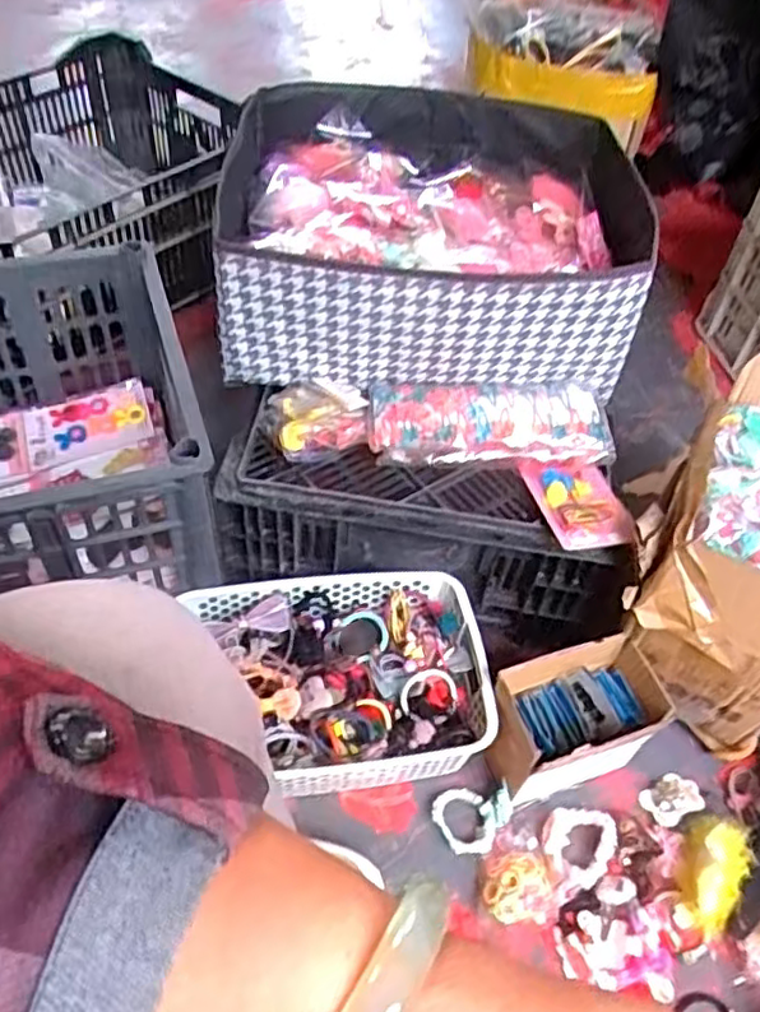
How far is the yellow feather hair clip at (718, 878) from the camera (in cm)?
68.7
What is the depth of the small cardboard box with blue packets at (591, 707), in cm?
72.5
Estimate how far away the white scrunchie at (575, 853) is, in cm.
71.2
